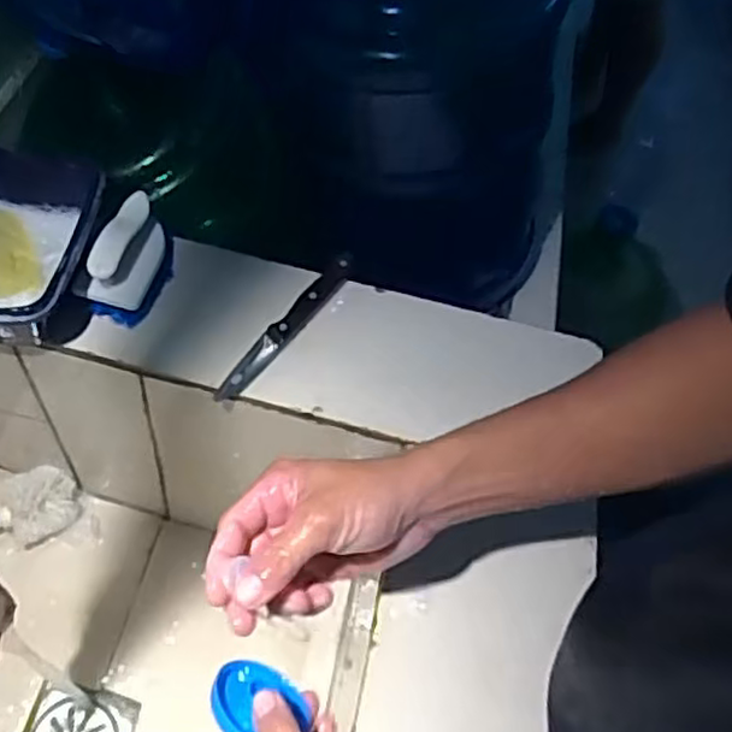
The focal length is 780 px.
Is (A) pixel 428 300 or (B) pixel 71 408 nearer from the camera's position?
(A) pixel 428 300

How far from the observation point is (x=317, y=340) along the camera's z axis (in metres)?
0.642

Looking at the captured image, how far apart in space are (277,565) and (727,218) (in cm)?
172.8

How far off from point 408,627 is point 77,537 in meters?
0.503

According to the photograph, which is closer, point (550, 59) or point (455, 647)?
point (455, 647)

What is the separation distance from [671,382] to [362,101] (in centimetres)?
30.3

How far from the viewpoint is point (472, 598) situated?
570mm

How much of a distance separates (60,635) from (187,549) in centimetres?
16.0

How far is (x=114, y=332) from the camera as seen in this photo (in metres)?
0.628

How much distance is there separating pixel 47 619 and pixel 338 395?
475 millimetres

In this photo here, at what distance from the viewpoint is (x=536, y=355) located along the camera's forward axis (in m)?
0.666

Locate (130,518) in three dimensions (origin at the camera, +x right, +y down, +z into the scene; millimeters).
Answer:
(-282, 178, 930)

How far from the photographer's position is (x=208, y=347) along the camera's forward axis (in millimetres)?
635

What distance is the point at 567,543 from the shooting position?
0.595m

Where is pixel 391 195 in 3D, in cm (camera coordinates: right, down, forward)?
(2.2, -15.6, 70.2)

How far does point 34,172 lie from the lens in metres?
0.619

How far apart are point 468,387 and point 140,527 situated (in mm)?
480

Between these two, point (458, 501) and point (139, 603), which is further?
point (139, 603)

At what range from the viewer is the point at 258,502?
0.457 metres

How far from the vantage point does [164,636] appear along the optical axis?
85.6cm

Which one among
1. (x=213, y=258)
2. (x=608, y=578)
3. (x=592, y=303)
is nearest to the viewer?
(x=608, y=578)

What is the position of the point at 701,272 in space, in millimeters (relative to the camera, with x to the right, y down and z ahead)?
(736, -221, 1846)

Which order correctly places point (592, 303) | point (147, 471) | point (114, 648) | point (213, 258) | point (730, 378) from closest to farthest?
1. point (730, 378)
2. point (213, 258)
3. point (114, 648)
4. point (147, 471)
5. point (592, 303)
